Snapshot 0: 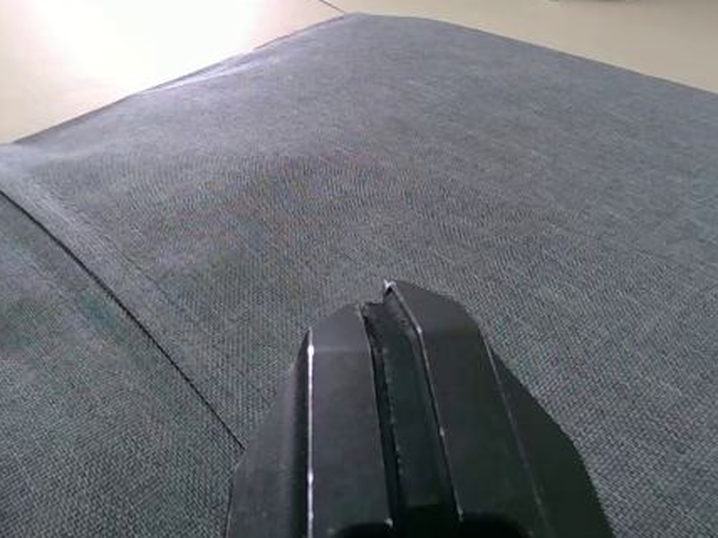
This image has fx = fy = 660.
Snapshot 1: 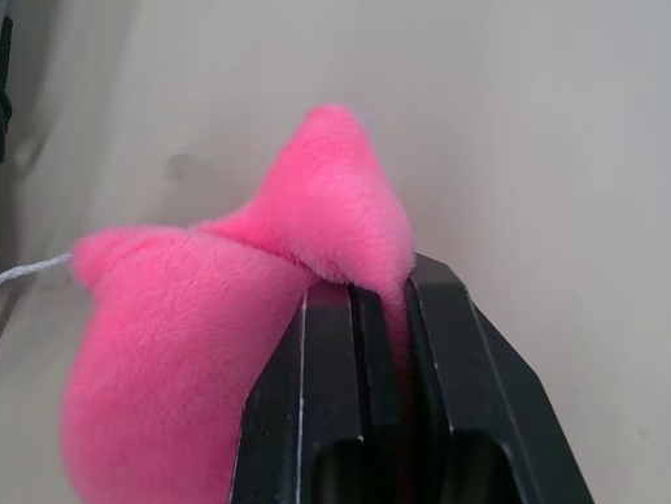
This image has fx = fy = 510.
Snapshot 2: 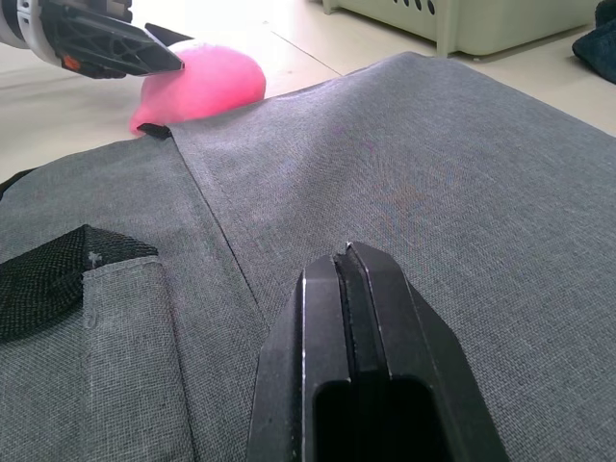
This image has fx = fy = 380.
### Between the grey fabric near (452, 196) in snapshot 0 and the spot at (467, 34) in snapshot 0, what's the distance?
130mm

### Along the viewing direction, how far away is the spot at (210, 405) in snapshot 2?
93mm

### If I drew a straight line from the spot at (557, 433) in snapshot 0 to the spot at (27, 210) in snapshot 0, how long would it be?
162mm

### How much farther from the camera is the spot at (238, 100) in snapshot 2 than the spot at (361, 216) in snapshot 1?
180mm

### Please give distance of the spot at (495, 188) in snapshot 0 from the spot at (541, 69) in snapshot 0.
87mm

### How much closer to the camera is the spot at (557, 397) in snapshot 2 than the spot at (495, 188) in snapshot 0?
82mm

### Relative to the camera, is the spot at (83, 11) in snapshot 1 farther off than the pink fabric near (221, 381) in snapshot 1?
yep

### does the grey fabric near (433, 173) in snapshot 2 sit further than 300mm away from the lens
nope

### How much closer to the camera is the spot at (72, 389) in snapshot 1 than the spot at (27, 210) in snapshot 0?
90mm

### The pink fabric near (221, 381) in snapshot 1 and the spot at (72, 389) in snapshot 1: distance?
27mm

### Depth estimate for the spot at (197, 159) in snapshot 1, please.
156mm

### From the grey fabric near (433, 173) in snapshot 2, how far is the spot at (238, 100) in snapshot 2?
157mm

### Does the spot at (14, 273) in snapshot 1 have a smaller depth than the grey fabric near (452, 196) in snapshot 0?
yep

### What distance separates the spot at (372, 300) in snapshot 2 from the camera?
67mm

